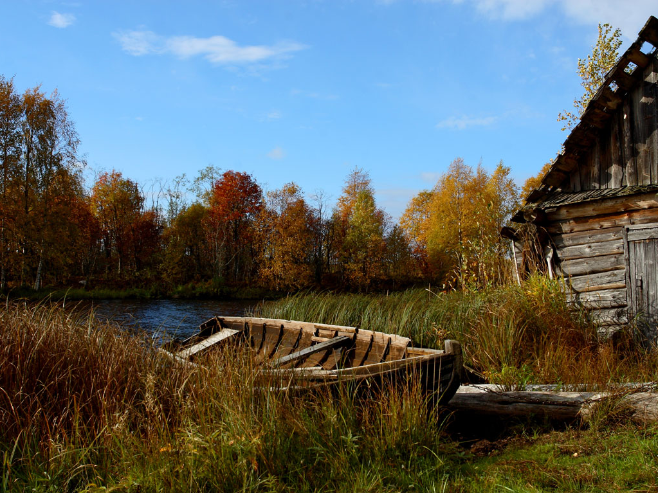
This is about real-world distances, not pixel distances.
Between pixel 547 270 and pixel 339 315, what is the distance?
4200mm

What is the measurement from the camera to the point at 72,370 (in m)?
4.41

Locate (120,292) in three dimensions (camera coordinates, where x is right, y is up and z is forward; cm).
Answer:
(-1162, -255, 2744)

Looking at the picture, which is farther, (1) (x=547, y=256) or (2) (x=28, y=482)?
(1) (x=547, y=256)

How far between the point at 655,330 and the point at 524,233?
2.75 metres

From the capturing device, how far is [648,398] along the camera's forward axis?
15.6 feet

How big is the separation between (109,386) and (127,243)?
1317 inches

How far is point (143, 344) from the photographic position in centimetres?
516

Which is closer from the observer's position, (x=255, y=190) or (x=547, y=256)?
(x=547, y=256)

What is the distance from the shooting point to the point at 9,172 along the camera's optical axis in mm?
23358

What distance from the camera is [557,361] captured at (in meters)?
6.39

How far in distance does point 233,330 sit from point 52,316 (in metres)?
3.79

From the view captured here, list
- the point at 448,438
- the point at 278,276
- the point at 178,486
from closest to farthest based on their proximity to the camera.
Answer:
the point at 178,486, the point at 448,438, the point at 278,276

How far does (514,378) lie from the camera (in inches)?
237

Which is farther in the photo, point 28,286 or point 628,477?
point 28,286

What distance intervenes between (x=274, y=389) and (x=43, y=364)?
2079 mm

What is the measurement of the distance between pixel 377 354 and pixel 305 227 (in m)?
27.8

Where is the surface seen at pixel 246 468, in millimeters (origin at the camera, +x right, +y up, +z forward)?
(-553, -1495, 3304)

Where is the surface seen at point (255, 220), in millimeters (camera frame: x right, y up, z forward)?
(-5158, 1852, 34604)

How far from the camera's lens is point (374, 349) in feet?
24.1

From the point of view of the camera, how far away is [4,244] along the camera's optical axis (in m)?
23.1

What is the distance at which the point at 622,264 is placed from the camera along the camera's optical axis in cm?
863

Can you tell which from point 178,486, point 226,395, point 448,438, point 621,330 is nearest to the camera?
point 178,486
